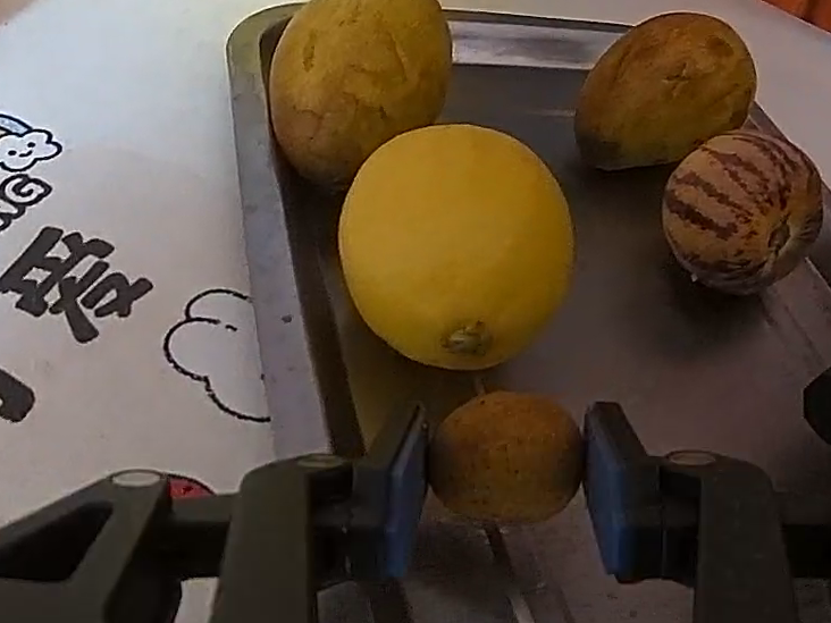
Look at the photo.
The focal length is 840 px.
how wide would u say the yellow lemon is
[cm]
about 5.3 cm
